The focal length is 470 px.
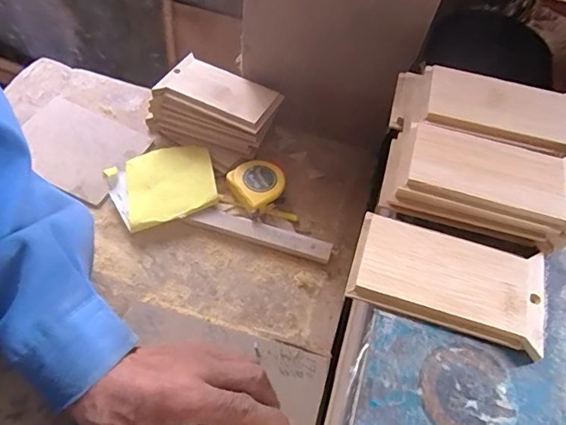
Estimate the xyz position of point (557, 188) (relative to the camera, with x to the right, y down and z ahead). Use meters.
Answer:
(0.191, -0.017, 0.321)

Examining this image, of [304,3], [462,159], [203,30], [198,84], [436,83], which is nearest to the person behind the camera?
[462,159]

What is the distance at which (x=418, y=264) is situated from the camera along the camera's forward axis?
0.305 meters

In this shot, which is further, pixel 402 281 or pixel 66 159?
pixel 66 159

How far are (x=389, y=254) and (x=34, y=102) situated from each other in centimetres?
47.7

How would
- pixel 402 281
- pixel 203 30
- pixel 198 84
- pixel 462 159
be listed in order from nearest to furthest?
pixel 402 281
pixel 462 159
pixel 198 84
pixel 203 30

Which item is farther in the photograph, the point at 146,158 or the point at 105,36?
the point at 105,36

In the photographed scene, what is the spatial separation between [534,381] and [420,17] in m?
0.308

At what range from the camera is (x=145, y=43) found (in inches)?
56.39

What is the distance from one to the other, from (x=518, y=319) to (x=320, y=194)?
0.274 meters

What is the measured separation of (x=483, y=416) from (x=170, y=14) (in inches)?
50.82

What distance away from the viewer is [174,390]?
0.321m

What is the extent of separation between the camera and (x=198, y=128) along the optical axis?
0.521 meters

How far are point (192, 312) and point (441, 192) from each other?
25.0 centimetres

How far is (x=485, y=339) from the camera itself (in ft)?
0.941

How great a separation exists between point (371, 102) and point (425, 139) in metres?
0.189

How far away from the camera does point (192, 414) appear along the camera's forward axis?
0.320 meters

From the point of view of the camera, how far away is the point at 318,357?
0.417 meters

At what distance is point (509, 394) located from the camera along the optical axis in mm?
271

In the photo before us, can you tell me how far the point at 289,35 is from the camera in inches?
19.04

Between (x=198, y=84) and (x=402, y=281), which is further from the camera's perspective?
(x=198, y=84)

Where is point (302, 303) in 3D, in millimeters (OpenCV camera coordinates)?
(19, 88, 456)

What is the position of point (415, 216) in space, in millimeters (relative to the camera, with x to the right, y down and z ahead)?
(94, 3, 330)
